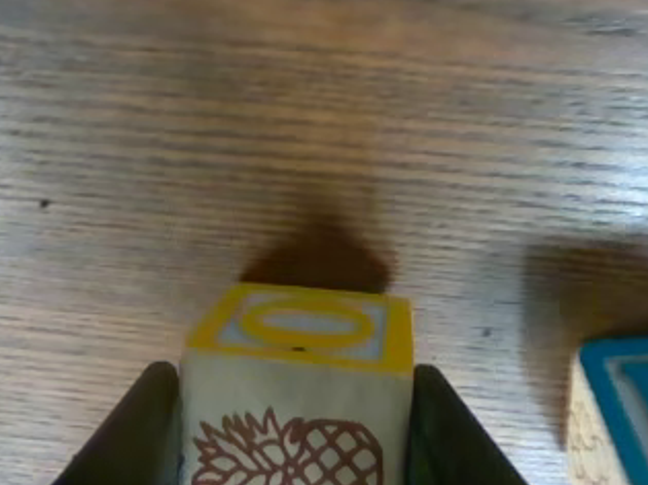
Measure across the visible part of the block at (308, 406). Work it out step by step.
True size ≈ 2.8 cm
Opposite edges: (183, 405), (407, 408)
Apparent size = √((407 - 183)² + (408 - 405)²) = 224 px
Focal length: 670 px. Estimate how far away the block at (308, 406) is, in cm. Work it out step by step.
Depth = focal length × true size / apparent size = 670 × 2.8 / 224 = 8.4 cm
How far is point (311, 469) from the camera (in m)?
0.08
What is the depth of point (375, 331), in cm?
9.3
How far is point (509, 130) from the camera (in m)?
0.10
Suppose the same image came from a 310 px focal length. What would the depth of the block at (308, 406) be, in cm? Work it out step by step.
Depth = focal length × true size / apparent size = 310 × 2.8 / 224 = 3.9 cm
